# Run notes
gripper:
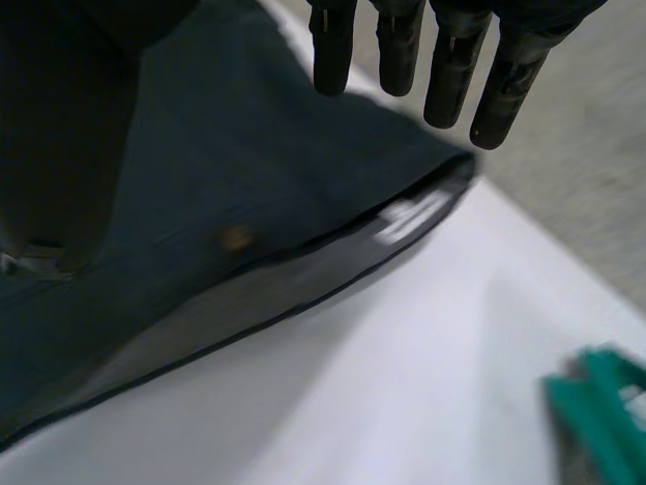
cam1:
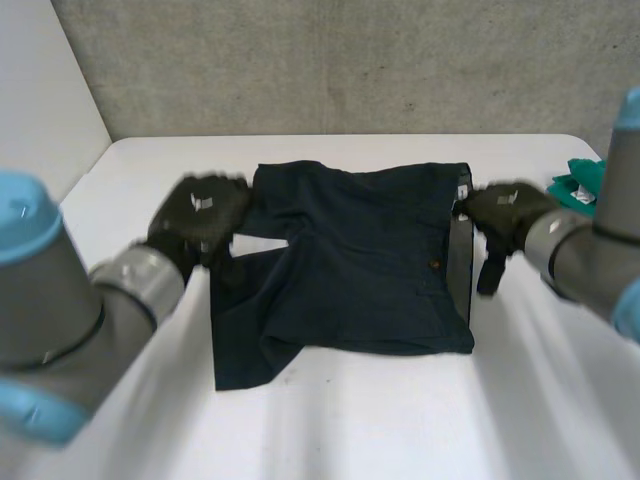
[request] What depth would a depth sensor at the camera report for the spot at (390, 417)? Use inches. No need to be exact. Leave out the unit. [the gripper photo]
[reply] 10
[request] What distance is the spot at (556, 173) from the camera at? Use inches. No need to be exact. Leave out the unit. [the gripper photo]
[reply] 23
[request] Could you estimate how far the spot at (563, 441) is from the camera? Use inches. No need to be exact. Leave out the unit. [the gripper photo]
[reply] 12
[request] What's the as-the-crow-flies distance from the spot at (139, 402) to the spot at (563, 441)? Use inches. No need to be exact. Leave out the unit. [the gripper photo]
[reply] 12
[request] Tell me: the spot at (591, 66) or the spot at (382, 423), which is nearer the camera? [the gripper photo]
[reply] spot at (382, 423)
